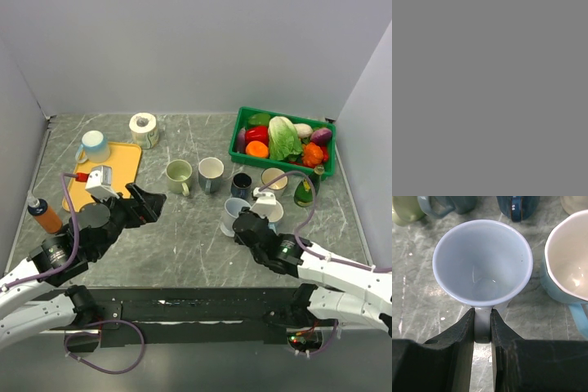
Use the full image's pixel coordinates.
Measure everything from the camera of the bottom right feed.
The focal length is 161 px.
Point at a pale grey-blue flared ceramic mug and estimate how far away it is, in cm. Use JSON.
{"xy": [482, 265], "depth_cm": 19.1}
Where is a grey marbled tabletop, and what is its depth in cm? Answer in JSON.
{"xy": [392, 298], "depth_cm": 30.7}
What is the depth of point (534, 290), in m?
0.25
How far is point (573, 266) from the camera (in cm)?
23.8
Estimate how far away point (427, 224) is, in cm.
30.8
